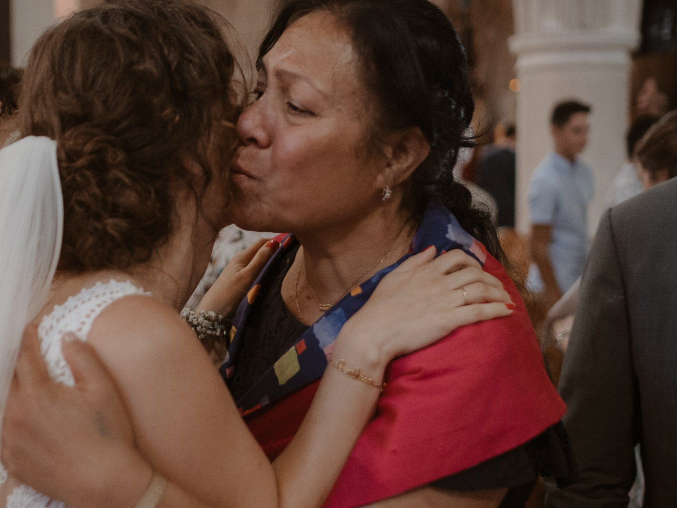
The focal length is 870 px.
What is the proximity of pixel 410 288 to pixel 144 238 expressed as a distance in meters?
0.42

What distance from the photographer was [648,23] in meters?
9.98

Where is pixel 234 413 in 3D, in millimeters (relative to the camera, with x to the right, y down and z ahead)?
(-145, 222, 1196)

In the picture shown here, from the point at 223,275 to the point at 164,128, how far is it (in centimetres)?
79

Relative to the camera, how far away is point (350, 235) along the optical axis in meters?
1.63

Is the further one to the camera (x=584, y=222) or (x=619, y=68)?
(x=619, y=68)

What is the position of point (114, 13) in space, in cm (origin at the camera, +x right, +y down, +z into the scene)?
(-33, -36, 127)

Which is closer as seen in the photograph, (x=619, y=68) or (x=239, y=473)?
(x=239, y=473)

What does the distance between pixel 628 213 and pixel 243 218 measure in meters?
0.76

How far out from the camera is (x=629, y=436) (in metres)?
1.73

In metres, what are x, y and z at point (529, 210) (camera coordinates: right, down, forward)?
(1.17, -0.27, 5.48)

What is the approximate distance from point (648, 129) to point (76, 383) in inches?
174

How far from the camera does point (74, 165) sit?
121 cm

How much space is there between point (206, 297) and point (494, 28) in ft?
48.2

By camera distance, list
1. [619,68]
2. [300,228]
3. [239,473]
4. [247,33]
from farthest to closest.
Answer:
[247,33]
[619,68]
[300,228]
[239,473]

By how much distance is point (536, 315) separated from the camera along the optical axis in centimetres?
253

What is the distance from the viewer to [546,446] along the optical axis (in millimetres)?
1363

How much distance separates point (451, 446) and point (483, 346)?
6.1 inches

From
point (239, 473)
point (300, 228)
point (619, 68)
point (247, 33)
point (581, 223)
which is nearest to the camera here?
point (239, 473)

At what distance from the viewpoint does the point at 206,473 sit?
3.77ft

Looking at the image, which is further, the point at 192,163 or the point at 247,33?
the point at 247,33

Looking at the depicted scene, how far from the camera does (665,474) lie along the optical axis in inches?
65.8

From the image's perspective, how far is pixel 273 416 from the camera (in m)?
1.52
